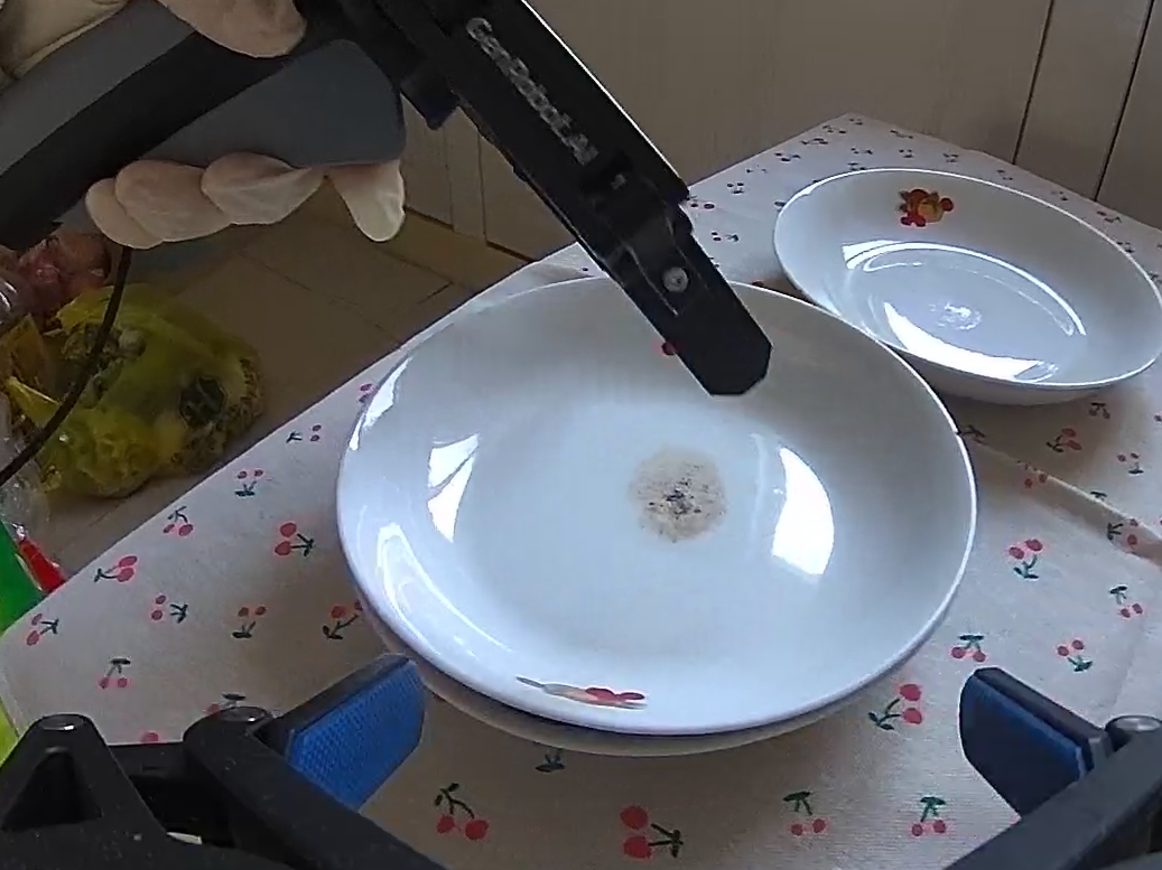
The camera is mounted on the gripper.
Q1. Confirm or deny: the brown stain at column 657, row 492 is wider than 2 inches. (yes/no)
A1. no

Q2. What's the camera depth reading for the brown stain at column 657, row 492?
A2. 10.2 inches

